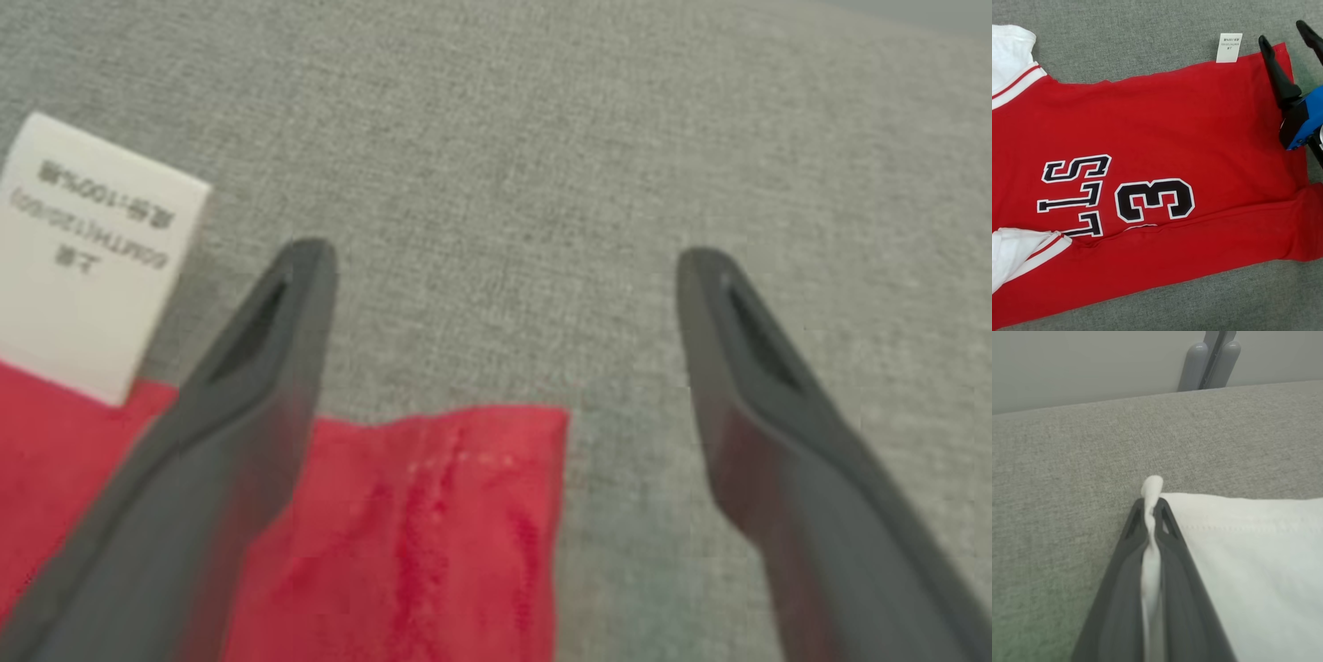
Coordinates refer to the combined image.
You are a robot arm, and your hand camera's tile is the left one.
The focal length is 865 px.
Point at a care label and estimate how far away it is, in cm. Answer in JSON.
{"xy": [79, 252], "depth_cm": 10.8}
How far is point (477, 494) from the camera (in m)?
0.099
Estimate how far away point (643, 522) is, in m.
0.117
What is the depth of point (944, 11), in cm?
49.7
